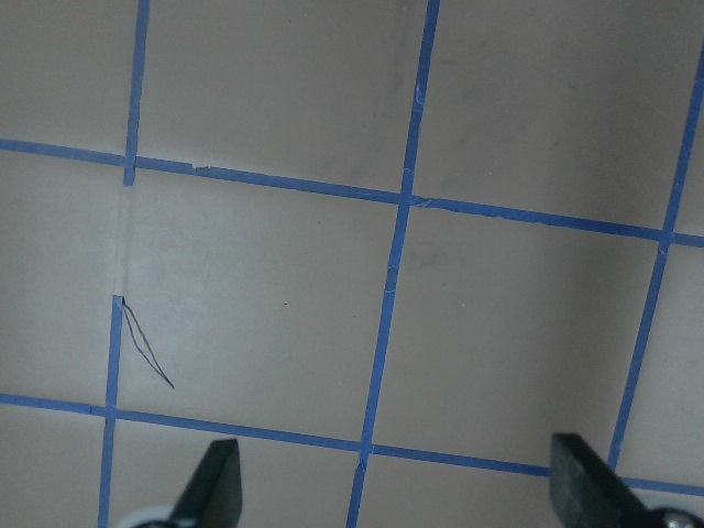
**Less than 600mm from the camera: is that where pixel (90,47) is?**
yep

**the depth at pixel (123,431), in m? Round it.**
approximately 0.49m

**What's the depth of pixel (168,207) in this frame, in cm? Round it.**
approximately 46cm

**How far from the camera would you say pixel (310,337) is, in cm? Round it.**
approximately 48cm

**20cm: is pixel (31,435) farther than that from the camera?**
yep

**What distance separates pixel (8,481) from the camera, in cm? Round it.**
approximately 50cm

